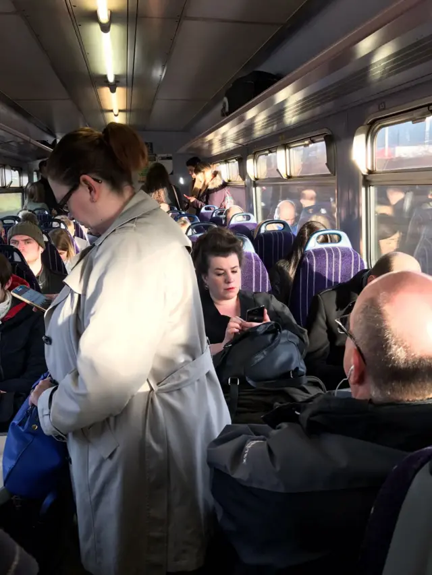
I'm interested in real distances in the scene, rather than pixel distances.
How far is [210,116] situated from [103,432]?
33.4ft

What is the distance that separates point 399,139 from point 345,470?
366 cm

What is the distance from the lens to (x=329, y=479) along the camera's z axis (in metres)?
1.04

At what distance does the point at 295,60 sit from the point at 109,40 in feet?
6.42

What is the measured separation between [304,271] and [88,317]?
7.81 ft

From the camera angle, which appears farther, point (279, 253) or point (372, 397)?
point (279, 253)

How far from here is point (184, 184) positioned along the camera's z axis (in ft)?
54.6

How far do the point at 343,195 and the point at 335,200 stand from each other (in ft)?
1.51

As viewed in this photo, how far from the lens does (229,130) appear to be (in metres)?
7.71

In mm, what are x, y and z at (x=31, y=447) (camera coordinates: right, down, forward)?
(-622, 541, 1786)

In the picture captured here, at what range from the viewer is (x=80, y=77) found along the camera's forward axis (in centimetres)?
757

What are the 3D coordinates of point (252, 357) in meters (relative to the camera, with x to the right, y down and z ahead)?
(0.15, 0.29, 2.22)

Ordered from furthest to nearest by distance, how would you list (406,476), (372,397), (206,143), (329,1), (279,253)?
(206,143) → (279,253) → (329,1) → (372,397) → (406,476)

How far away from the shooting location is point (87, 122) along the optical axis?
43.4ft

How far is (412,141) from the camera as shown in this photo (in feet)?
13.0

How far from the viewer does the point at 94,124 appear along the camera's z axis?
13555mm

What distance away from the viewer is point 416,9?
2.08m

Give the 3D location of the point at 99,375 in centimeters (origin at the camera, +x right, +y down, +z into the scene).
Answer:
(-30, 23, 137)

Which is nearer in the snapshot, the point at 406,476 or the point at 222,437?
the point at 406,476

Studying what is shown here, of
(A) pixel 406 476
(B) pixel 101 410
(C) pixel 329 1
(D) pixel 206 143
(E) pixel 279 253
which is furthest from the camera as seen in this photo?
(D) pixel 206 143

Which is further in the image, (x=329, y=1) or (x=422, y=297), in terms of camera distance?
(x=329, y=1)

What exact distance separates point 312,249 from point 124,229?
7.74 ft

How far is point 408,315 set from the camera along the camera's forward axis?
1.10 metres
